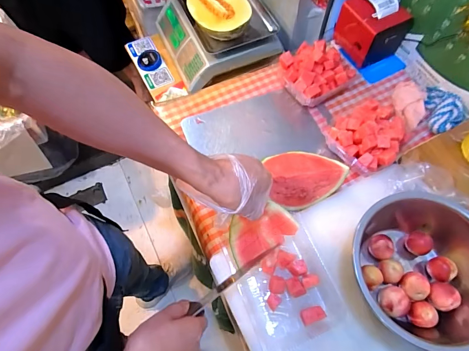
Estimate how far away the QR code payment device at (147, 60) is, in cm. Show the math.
Edges: (138, 39), (164, 86)
Real size ≈ 18.0 cm
Apparent size = √((164 − 138)² + (86 − 39)²) = 54 px
Focal length ≈ 310 px
Distance = focal length × real size / apparent size = 310 × 18.0 / 54 = 103.3 cm
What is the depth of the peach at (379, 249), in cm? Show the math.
Edges: (381, 234), (381, 260)
Real size ≈ 4.8 cm
Apparent size = 260 − 234 = 26 px
Distance = focal length × real size / apparent size = 310 × 4.8 / 26 = 57.2 cm
